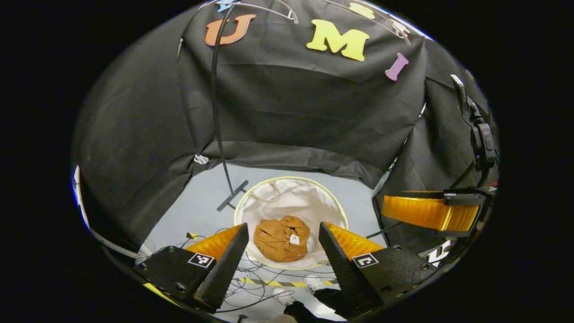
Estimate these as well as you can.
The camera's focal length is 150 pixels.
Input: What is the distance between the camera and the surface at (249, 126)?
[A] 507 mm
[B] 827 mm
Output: B
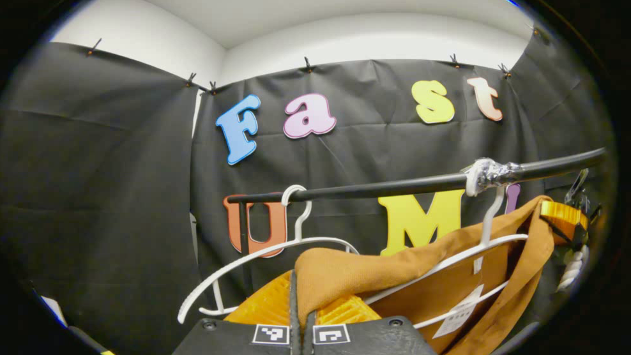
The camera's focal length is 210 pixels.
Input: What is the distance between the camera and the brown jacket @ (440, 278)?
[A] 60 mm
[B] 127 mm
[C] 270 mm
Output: B
